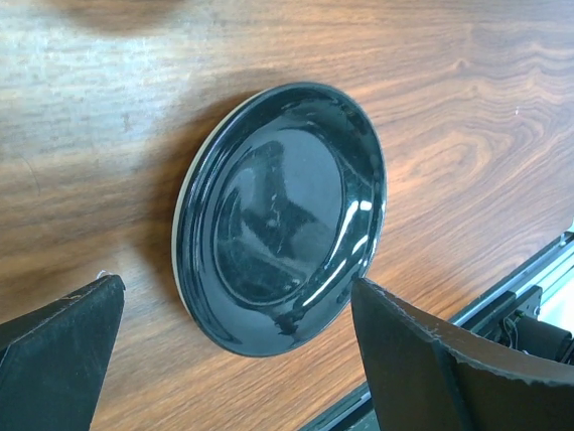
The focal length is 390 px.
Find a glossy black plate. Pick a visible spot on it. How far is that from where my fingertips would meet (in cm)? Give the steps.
Where the fingertips would meet: at (236, 285), depth ≈ 14.8 cm
Glossy black plate: at (282, 201), depth ≈ 21.8 cm
Forward = object depth - fingertip depth = 21.8 - 14.8 = 7.0 cm
Right of the fingertips ≈ 2.1 cm
Down from the fingertips ≈ -3.5 cm
Distance = √(forward² + right² + down²) = √(7.0² + 2.1² + (-3.5)²) = 8.1 cm
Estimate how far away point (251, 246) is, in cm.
21.2
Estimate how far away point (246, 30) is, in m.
0.193
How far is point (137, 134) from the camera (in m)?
0.173
